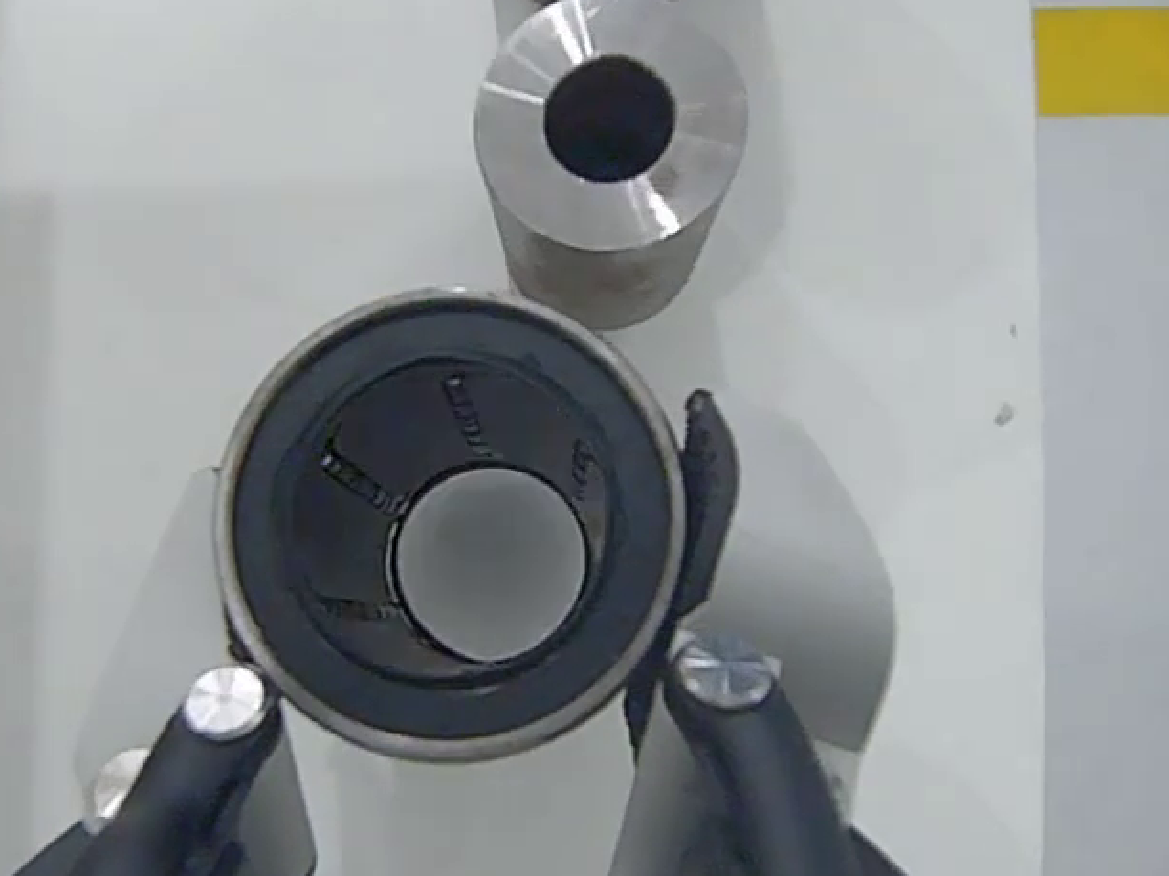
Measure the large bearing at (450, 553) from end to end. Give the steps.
Real span ≈ 5.0 cm
Edges: (450, 291), (450, 760)
Span in the image = 760 - 291 = 469 px
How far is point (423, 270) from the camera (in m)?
0.176
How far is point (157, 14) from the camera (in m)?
0.188
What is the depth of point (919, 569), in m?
0.160
